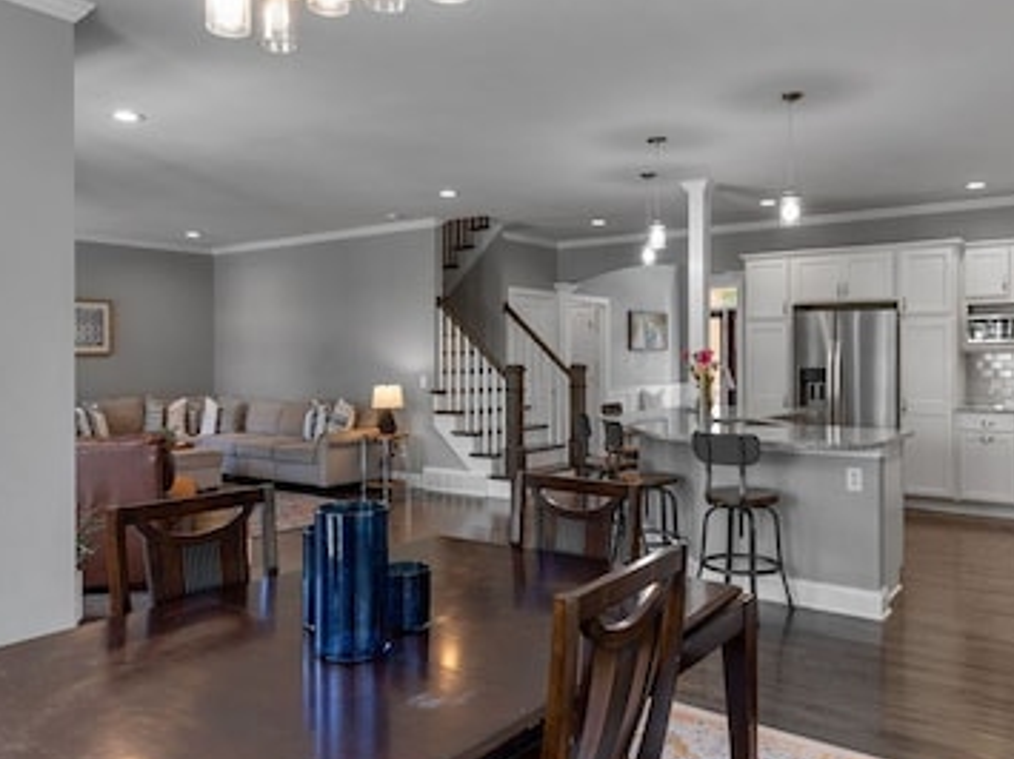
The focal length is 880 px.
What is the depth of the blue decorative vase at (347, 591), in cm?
164.7
